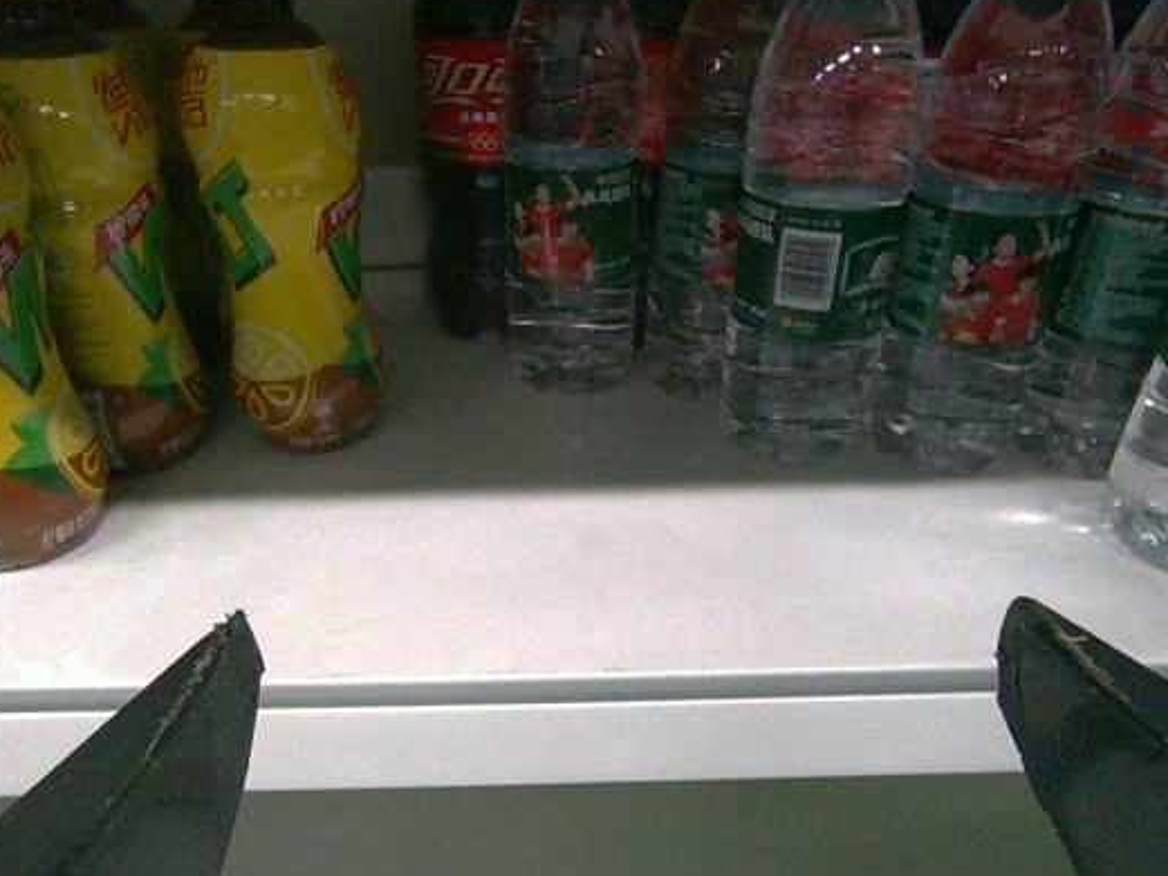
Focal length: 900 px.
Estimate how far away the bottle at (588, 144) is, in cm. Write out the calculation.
True size ≈ 5.9 cm
Endpoints: (505, 144), (635, 144)
Size in pixels = 635 − 505 = 130 px
Distance from the camera = focal length × true size / size in pixels = 900 × 5.9 / 130 = 40.8 cm
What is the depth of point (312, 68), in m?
0.330
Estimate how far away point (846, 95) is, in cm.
32.3
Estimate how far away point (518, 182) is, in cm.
41.1
